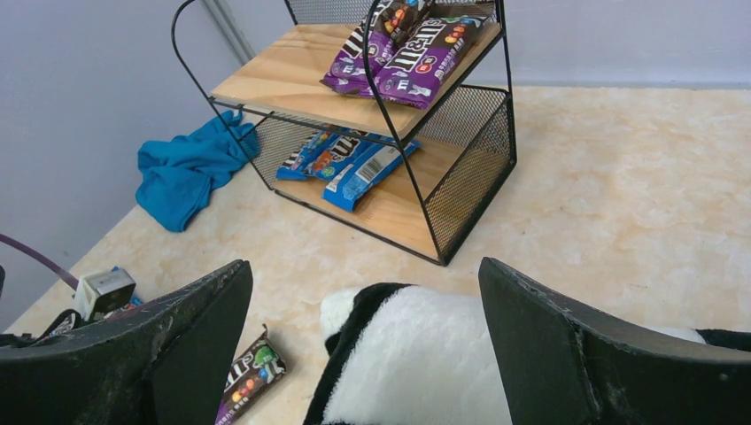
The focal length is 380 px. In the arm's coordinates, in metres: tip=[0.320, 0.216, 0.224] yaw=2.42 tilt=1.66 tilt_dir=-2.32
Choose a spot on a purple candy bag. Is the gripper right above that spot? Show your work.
Purple candy bag: pixel (413, 75)
Spot straight below the gripper: (403, 335)
Error right in the picture ≈ 0.029 m
Error up in the picture ≈ 0.180 m
Picture right, in the arm's axes = (cos(yaw), sin(yaw)) = (cos(2.42), sin(2.42)) = (-0.751, 0.661)
Picture up, in the arm's axes = (-sin(yaw), cos(yaw)) = (-0.661, -0.751)
Move = error right × picture right + error up × picture up = 0.029 × (-0.751, 0.661) + 0.180 × (-0.661, -0.751) = (-0.141, -0.116) m
New position = tip + move = (0.320, 0.216) + (-0.141, -0.116) = (0.179, 0.100) m
Length of the move = √((-0.141)² + (-0.116)²) = 0.183 m
Lined up (within 0.02 m)? 0.183 ≥ 0.02, so no
